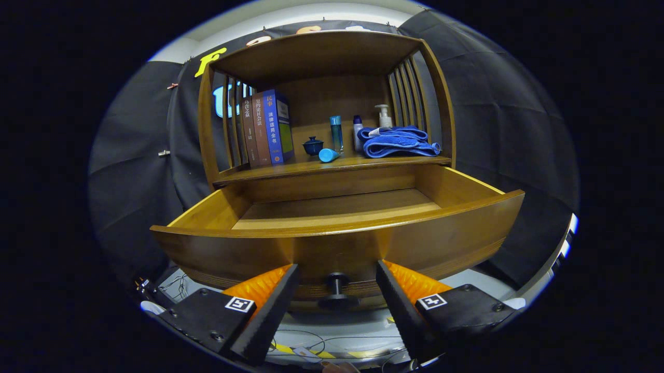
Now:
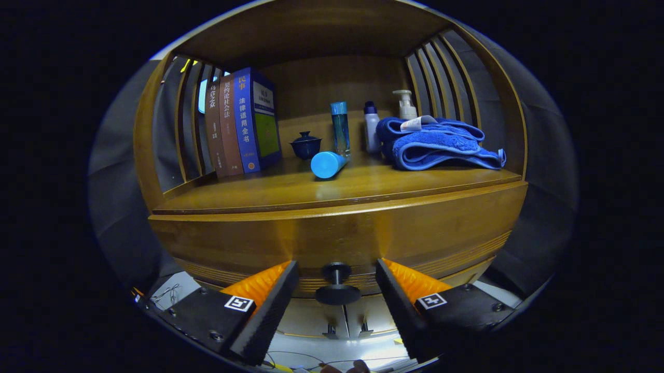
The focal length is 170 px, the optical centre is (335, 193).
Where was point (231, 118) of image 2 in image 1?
[262, 126]
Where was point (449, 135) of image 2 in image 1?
[396, 137]
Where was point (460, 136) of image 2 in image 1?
[404, 137]
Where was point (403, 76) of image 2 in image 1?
[385, 90]
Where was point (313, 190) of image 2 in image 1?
[320, 166]
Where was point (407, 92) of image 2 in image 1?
[385, 106]
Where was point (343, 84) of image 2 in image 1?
[339, 100]
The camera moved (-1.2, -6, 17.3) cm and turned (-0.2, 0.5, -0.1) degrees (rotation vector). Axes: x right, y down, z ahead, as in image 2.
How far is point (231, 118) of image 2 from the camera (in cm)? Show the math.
In image 1: (262, 126)
Lens distortion: too large to triangulate
Estimated depth ~ 25.7 cm
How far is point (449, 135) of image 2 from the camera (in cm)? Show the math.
In image 1: (396, 137)
Lens distortion: too large to triangulate
Estimated depth ~ 16.7 cm
